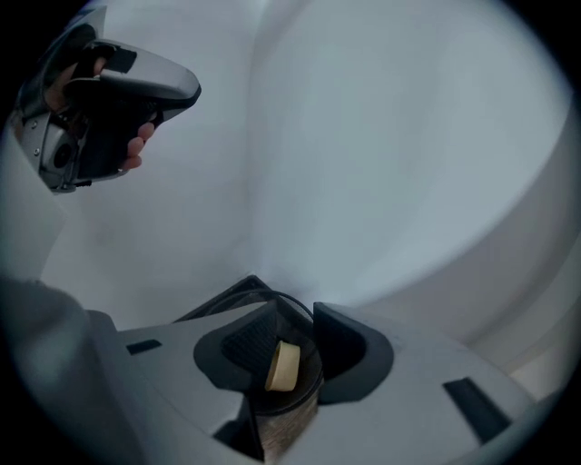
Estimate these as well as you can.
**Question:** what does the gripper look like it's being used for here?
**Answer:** it looks like it's picking up or placing a small pale yellow object.

**Question:** Which is farther away in this picture, pixel (191,306) or pixel (211,173)?
**Answer:** pixel (191,306)

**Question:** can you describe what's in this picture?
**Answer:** it's a fisheye view looking past a pale gripper with black pads, with a small cream-yellow piece between them and something dark with a rounded rim behind. at the upper left, a hand is holding a grey and black handheld device. most of the background is plain and whitish.

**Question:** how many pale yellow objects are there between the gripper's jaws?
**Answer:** just one

